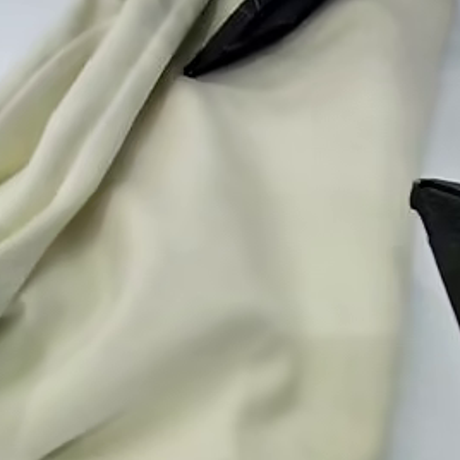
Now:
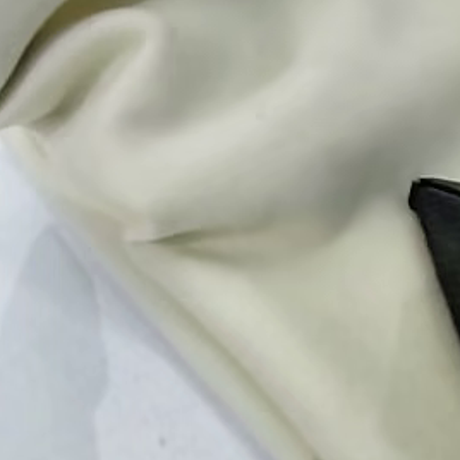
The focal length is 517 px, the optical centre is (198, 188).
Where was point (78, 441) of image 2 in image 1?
out of view
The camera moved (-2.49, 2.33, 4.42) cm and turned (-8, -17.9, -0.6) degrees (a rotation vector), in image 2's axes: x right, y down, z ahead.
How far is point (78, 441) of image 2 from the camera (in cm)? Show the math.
Match in image 1: out of view, so can't triangulate
Depth ≈ 10.6 cm
